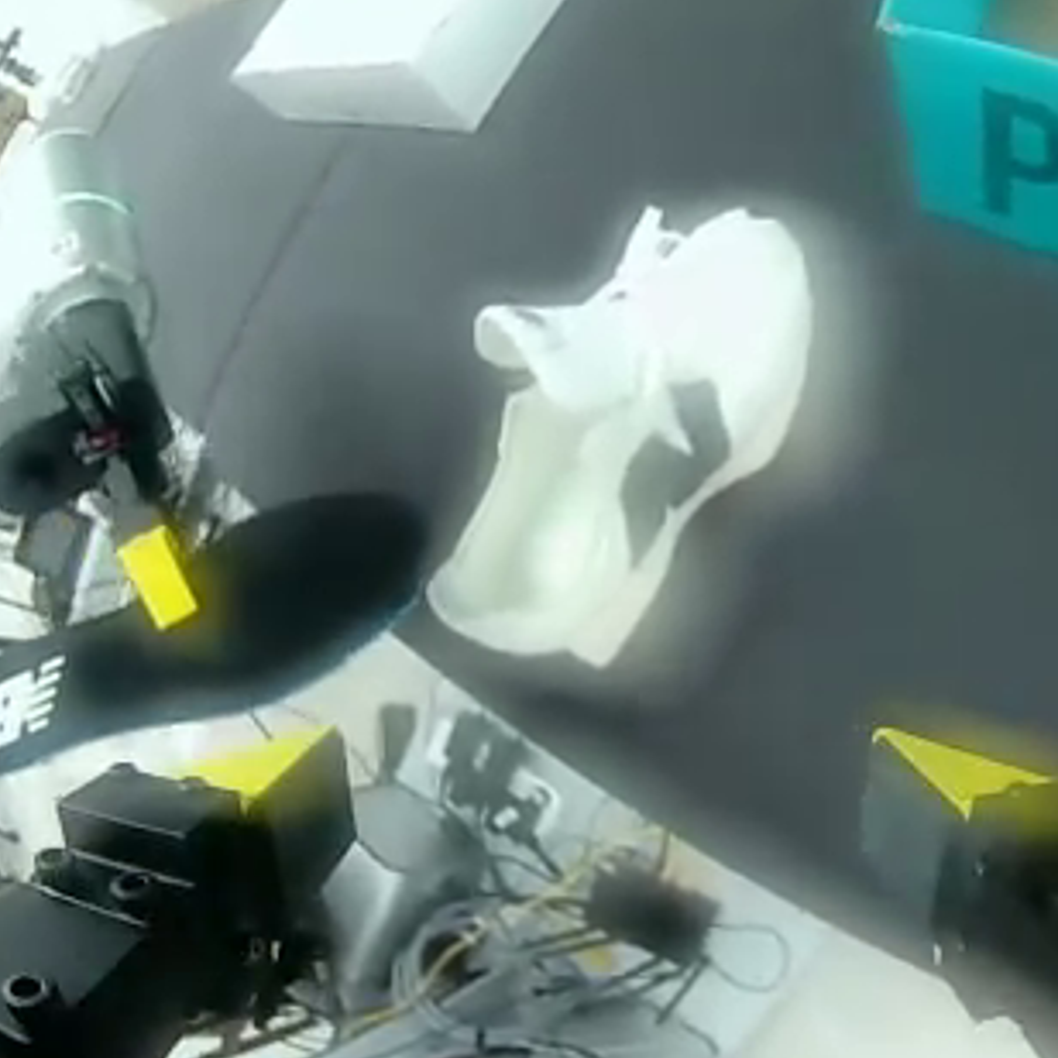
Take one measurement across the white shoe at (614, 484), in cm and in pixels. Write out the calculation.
Physical size ≈ 24.8 cm
Edge pixels: (583, 658), (662, 226)
Apparent size = √((662 − 583)² + (658 − 226)²) = 439 px
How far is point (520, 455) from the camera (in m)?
0.383
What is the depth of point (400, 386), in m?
0.557
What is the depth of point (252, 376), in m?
0.662
